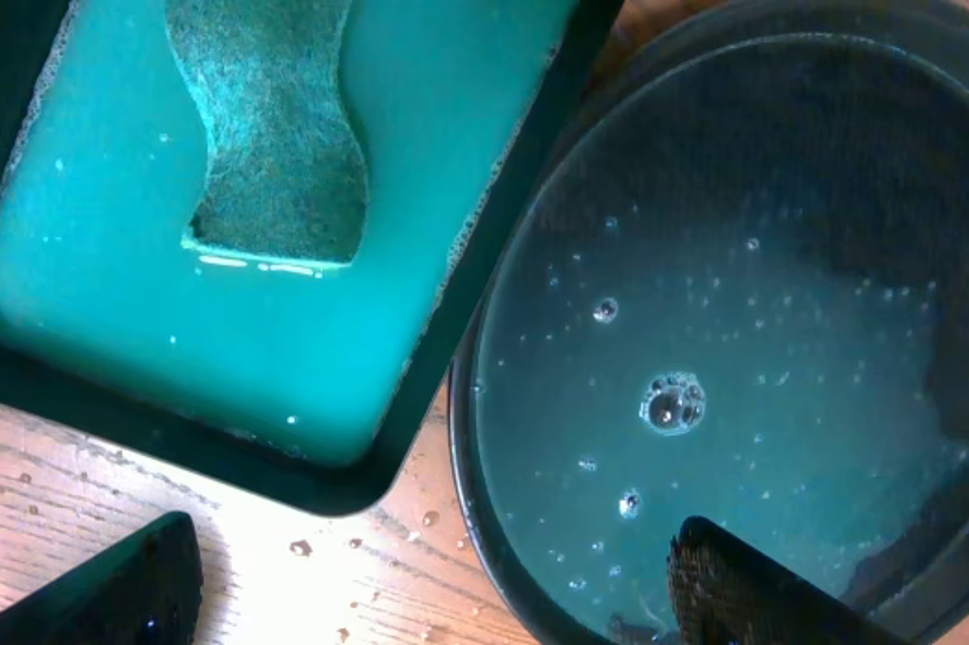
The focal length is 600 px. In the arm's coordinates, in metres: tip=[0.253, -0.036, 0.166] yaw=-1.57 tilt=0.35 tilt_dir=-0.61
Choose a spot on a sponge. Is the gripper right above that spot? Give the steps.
Sponge: pixel (275, 151)
Where the gripper would land: (352, 344)
Offset right in the image ≈ -0.029 m
Offset up in the image ≈ 0.077 m
Image right, in the arm's axes = (cos(yaw), sin(yaw)) = (cos(-1.57), sin(-1.57)) = (0.001, -1.000)
Image up, in the arm's axes = (-sin(yaw), cos(yaw)) = (1.000, 0.001)
Move = offset right × image right + offset up × image up = -0.029 × (0.001, -1.000) + 0.077 × (1.000, 0.001) = (0.077, 0.029) m
Target = tip + move = (0.253, -0.036) + (0.077, 0.029) = (0.330, -0.007) m
Length of the move = √(0.077² + 0.029²) = 0.082 m
Lined up (within 0.02 m)? 0.082 ≥ 0.02, so no
